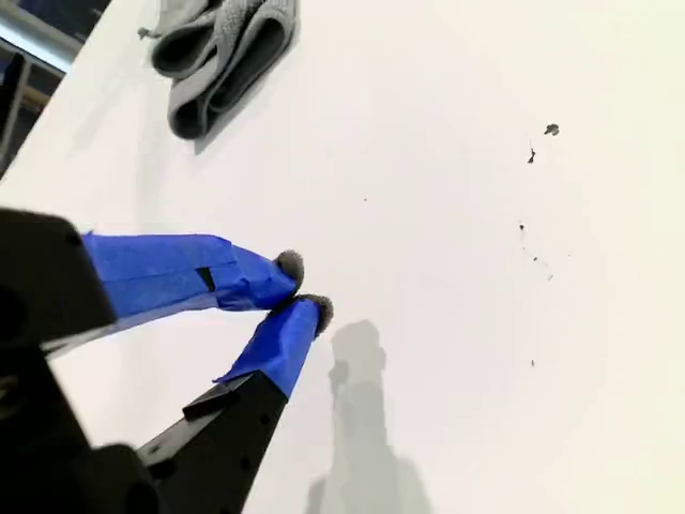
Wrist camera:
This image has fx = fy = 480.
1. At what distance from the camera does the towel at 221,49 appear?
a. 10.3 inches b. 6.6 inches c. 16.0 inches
a
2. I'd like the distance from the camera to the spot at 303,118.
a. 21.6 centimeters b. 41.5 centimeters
a
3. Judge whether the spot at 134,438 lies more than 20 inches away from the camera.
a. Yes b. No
b
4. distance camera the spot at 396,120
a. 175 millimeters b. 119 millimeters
a
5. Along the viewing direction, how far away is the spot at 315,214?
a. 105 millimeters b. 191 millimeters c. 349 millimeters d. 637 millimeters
b
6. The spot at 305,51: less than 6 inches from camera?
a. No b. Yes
a
